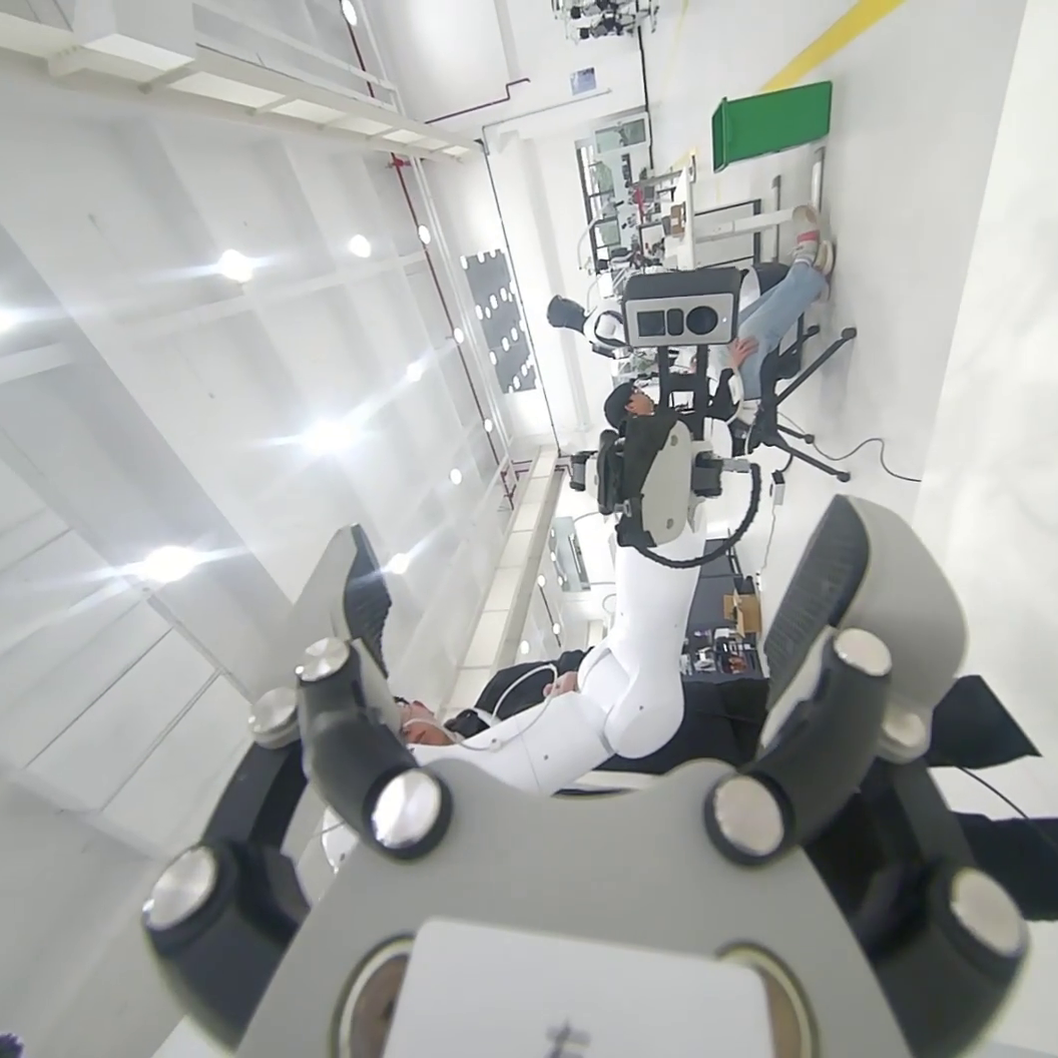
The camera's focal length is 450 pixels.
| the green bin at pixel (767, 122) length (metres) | 0.50 |
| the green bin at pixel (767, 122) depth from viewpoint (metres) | 1.92 |
